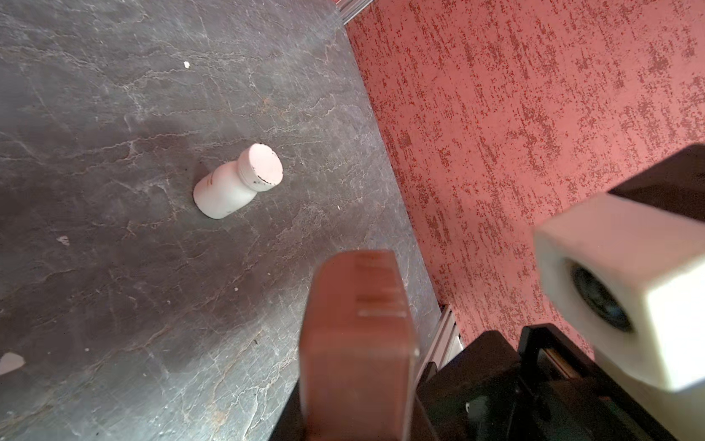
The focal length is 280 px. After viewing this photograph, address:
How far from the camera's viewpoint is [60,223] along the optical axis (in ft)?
0.54

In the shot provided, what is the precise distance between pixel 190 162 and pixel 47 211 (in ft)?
0.32

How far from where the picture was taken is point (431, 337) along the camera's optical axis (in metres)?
0.56

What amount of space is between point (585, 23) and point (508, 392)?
26.08 inches

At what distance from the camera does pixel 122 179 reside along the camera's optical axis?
19.6 cm

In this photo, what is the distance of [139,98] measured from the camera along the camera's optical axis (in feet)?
0.73

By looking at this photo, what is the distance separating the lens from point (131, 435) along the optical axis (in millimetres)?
161

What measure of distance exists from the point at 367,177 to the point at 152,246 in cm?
38.2

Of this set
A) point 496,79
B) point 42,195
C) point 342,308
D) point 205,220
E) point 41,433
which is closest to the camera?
point 342,308

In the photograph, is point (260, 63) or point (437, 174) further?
point (437, 174)

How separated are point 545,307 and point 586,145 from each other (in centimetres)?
31.2

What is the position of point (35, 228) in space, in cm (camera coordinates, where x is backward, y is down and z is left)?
(-15.4, 0.4, 17.3)

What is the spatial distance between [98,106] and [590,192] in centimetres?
72.0

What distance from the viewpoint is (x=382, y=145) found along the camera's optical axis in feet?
2.10

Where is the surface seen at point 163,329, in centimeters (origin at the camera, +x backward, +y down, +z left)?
(-18.9, 6.8, 12.6)

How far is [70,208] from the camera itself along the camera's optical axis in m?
0.17

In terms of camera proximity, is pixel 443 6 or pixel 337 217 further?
pixel 443 6

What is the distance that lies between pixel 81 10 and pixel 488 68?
637 mm

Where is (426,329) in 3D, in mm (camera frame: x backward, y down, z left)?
(-544, 195, -140)

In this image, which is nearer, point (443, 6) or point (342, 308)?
point (342, 308)

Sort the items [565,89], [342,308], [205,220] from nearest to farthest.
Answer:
[342,308]
[205,220]
[565,89]

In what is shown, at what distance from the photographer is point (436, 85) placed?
64.7 cm

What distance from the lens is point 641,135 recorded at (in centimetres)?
50.0
